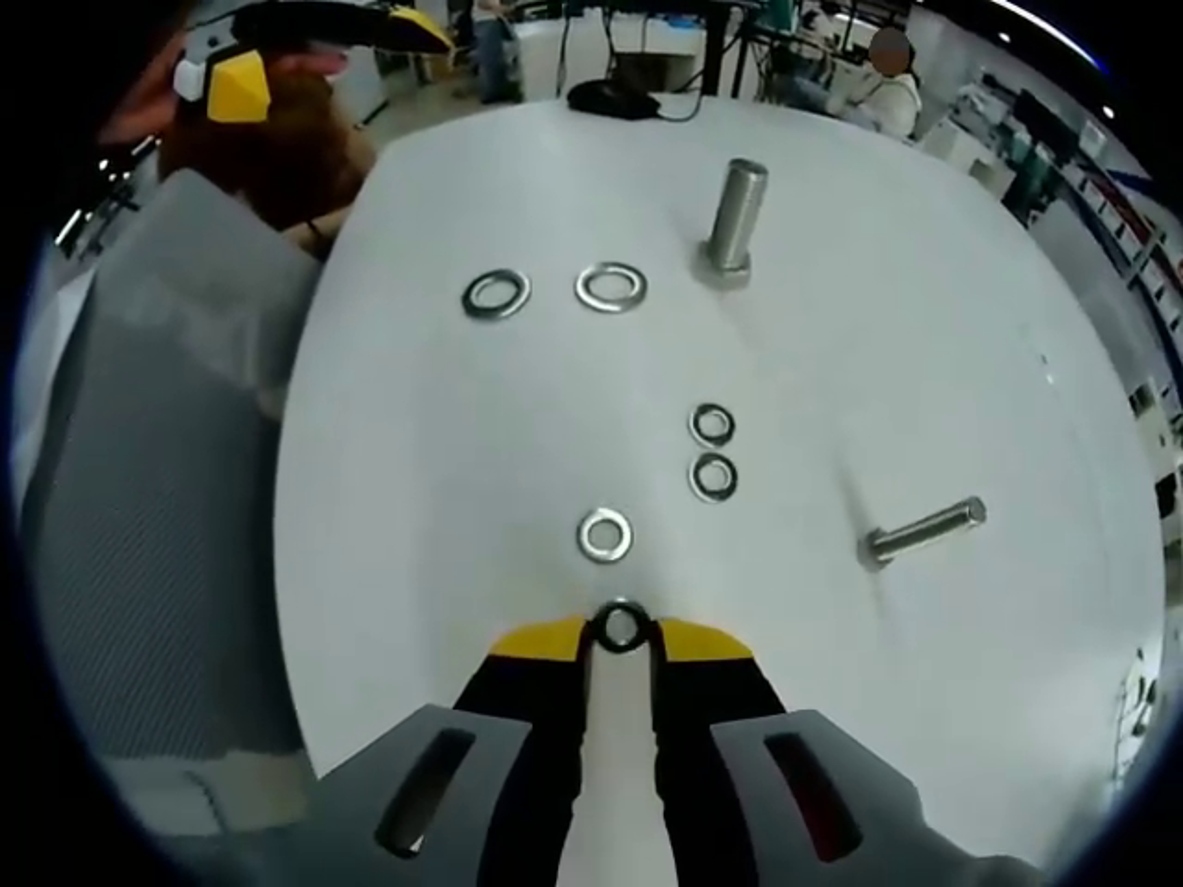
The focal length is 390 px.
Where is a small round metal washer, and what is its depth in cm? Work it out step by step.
Position in the image: (605, 268)
Edges: (575, 287), (646, 287)
Span in pixels = 646 - 575 = 71 px
Actual span ~ 3.5 cm
Distance from the camera = focal length * actual span / span in pixels = 390 * 3.5 / 71 = 19.2 cm
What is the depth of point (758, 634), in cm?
12.0
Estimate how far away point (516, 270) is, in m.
0.190
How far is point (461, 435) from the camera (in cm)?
15.1
